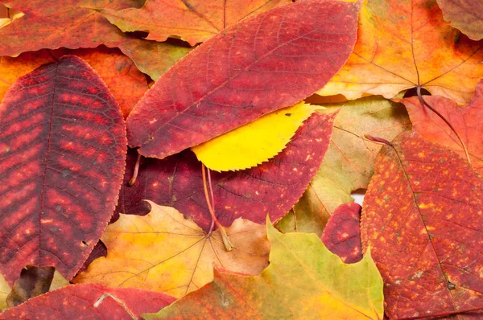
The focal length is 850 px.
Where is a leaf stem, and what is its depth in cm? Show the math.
Pixel: (212, 214)
Endpoints: (201, 163), (229, 250)
Apparent size = √((229 - 201)² + (250 - 163)²) = 91 px
Physical size ≈ 3.3 cm
Distance = focal length · physical size / apparent size = 850 · 3.3 / 91 = 30.8 cm
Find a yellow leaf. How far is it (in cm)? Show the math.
Pixel: (173, 252)
Endpoints: (73, 280), (268, 246)
Apparent size = √((268 - 73)² + (280 - 246)²) = 198 px
Physical size ≈ 7.1 cm
Distance = focal length · physical size / apparent size = 850 · 7.1 / 198 = 30.5 cm
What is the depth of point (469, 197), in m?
0.306
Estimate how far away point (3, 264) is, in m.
0.301
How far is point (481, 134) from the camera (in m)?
0.328
